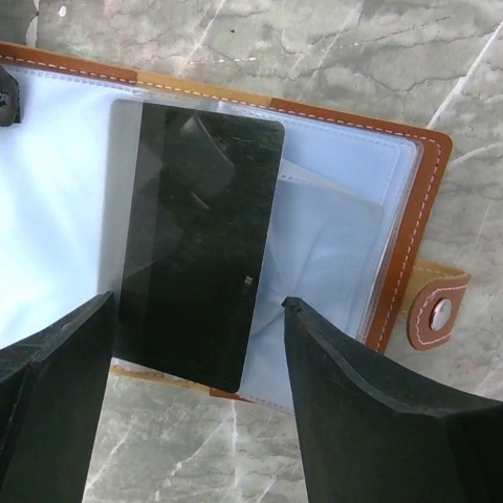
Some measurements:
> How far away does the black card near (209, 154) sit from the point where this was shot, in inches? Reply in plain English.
The camera is separated from the black card near (209, 154) by 5.4 in.
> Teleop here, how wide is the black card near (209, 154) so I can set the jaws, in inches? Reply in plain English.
The estimated width of the black card near (209, 154) is 1.7 in.
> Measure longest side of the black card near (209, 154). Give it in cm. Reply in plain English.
End to end, the black card near (209, 154) spans about 8.6 cm.
